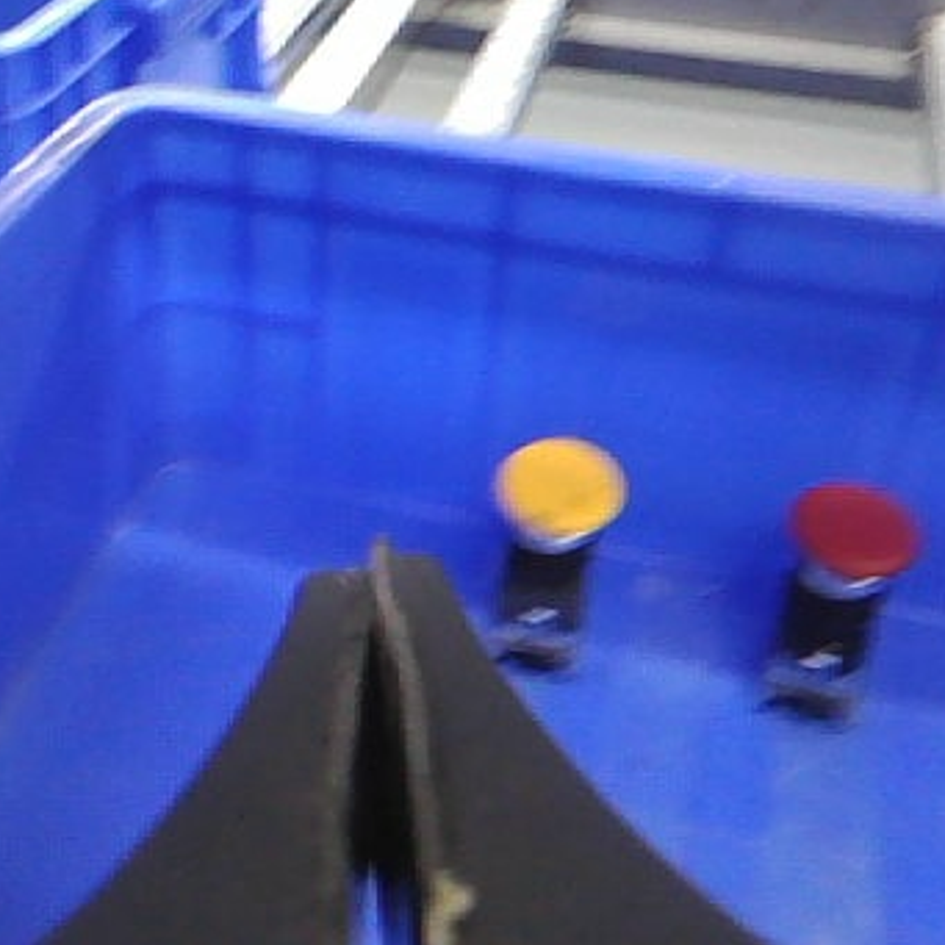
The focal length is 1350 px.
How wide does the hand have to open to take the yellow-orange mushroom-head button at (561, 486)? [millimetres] I'd estimate 39 millimetres.
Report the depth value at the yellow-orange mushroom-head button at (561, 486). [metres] Depth: 0.421 metres.
